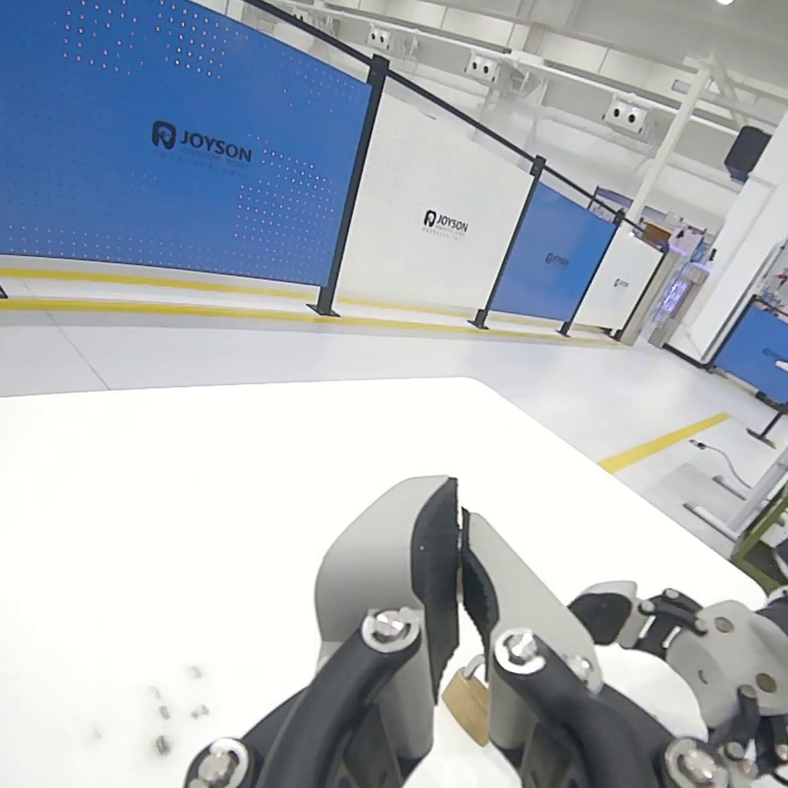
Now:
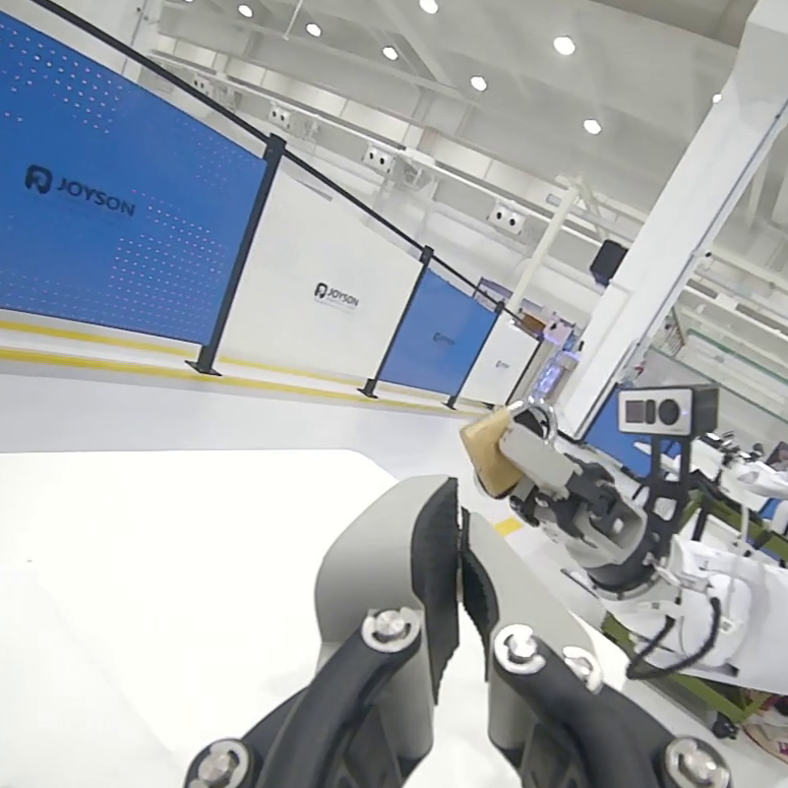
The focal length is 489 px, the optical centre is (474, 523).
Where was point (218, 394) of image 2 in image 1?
[335, 334]
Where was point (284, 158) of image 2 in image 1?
[388, 79]
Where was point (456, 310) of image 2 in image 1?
[570, 226]
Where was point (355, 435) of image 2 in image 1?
[466, 368]
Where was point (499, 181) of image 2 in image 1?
[616, 73]
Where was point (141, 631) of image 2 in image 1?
[294, 542]
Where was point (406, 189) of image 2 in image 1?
[512, 97]
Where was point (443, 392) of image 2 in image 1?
[557, 319]
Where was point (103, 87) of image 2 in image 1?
[211, 32]
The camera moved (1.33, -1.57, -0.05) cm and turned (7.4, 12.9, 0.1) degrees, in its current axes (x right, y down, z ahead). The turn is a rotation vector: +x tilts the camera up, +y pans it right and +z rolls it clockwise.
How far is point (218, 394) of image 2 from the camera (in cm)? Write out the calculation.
Same point in image 1: (335, 334)
Lens distortion: small
With the camera's turn undone = (335, 334) rotated by (-7.4, -12.9, -0.1) degrees = (214, 390)
Parallax in x = 214 - 218 = -4 px, too small to triangulate
Depth by eye ~ 232.1 cm
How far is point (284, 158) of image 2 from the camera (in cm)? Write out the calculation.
Same point in image 1: (388, 79)
Lens distortion: too large to triangulate
Depth by eye ~ 221.3 cm
